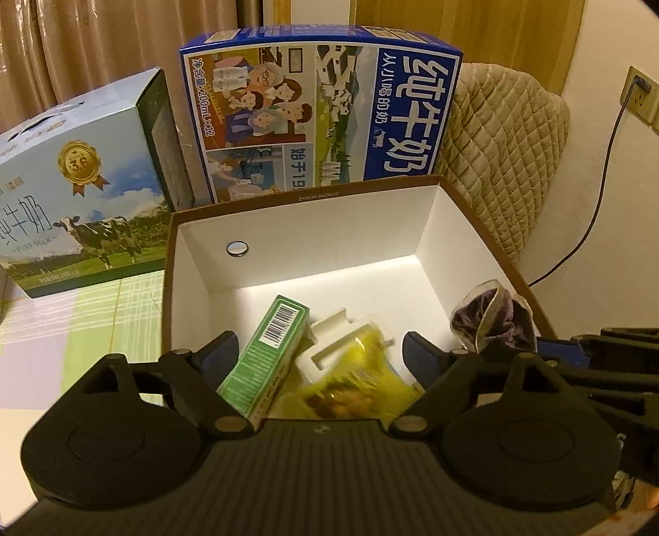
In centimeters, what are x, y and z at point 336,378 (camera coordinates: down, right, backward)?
(8.4, 1.0, -21.2)

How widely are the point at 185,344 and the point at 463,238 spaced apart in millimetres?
242

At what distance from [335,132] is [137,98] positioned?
0.200 metres

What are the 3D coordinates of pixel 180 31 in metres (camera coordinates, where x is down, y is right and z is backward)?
(-0.797, -0.489, -0.752)

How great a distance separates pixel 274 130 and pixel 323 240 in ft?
0.415

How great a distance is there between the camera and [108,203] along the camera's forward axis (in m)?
0.241

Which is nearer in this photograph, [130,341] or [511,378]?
[511,378]

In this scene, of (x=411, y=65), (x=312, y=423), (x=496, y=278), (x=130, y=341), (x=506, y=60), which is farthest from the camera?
(x=506, y=60)

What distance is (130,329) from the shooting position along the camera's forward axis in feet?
0.923

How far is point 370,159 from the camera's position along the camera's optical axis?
13.29 inches

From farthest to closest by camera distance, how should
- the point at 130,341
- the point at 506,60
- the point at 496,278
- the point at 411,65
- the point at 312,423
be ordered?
the point at 506,60 → the point at 130,341 → the point at 411,65 → the point at 496,278 → the point at 312,423

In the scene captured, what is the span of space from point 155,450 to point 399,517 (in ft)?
0.155

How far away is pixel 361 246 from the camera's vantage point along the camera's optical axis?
12.40 inches

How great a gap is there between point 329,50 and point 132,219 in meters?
0.251

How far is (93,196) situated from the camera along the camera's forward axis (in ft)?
0.753

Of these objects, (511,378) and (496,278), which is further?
(496,278)

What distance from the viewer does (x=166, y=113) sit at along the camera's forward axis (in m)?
0.270

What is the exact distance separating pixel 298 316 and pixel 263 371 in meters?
0.052

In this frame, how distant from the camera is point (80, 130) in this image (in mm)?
179

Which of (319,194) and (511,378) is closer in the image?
(511,378)

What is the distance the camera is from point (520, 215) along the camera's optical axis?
0.567m

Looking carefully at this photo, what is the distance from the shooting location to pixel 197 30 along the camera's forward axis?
2.570 feet

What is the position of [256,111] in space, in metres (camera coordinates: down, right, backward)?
(-0.150, -0.065, -0.275)
